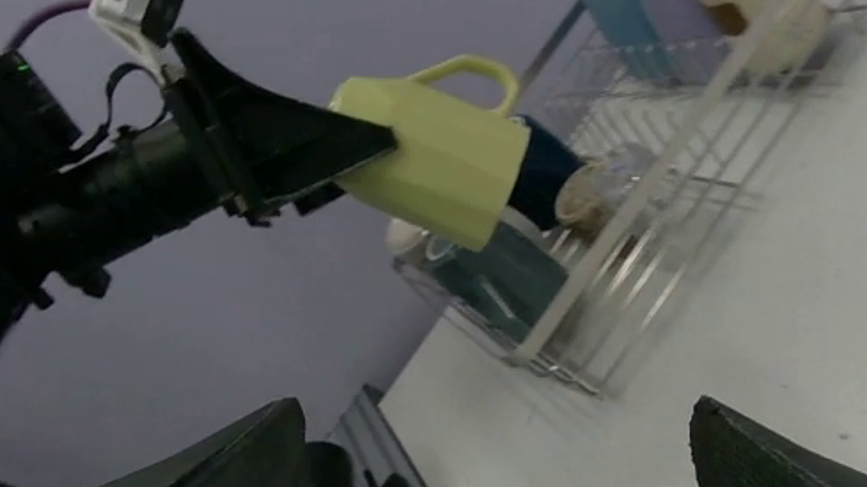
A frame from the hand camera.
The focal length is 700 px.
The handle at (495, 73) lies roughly 34.1 centimetres from the fingertips.
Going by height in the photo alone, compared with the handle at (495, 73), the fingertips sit lower.
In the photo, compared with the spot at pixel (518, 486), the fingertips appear higher.
